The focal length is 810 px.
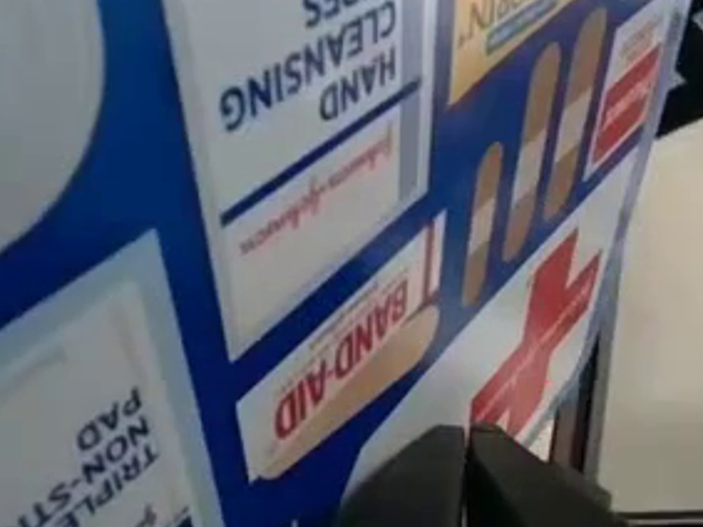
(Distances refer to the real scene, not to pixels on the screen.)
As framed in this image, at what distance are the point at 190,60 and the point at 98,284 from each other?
1.5 cm

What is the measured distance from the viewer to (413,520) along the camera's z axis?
0.074 m

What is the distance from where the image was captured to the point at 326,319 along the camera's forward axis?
0.242ft

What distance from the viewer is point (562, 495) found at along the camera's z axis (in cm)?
7.9

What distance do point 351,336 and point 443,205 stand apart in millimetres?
19

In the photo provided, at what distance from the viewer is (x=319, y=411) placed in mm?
77

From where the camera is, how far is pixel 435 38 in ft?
0.250

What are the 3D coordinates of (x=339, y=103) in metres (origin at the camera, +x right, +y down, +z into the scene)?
(-0.001, -0.013, 0.066)

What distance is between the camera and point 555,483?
8.3 centimetres

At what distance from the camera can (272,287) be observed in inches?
2.58

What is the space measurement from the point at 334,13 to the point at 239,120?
0.040 ft

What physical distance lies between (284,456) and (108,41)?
0.135 feet

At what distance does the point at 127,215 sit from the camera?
0.169 feet

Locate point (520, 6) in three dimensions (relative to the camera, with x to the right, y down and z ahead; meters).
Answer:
(0.018, -0.028, 0.088)

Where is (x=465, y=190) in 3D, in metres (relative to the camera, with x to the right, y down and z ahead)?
(0.013, -0.008, 0.090)

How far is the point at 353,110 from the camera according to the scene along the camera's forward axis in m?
0.068

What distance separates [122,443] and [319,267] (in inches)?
0.90
